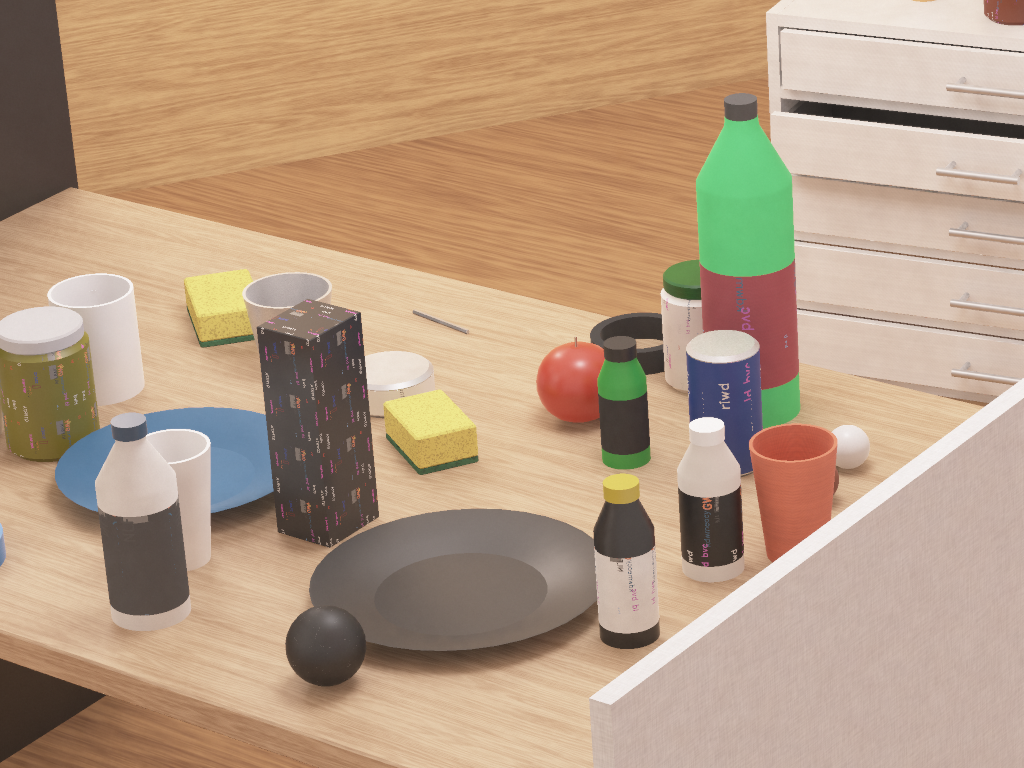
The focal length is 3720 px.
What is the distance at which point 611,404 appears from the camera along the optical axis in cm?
336.8

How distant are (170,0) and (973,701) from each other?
9.171 feet

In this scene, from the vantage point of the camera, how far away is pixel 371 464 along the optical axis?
3.312 meters

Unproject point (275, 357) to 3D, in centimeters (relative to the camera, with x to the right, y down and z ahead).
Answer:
(-20.6, -2.3, 323.8)

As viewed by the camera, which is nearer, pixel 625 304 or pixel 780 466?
pixel 780 466

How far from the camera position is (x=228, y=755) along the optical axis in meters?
4.213

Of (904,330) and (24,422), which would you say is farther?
(904,330)

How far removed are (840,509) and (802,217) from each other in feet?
5.458

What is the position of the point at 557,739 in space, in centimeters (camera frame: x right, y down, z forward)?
(3.6, 28.3, 296.1)

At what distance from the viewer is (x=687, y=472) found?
315.3 centimetres

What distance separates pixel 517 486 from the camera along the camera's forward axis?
3376 mm

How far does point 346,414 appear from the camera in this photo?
128.62 inches

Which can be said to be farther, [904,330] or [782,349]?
[904,330]

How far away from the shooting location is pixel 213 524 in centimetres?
334.7

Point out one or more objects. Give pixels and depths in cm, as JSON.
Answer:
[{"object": "ball", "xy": [325, 645], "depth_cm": 302.4}]

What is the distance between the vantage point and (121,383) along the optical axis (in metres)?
3.593

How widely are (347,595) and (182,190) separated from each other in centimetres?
269.3

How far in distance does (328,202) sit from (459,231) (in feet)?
0.829
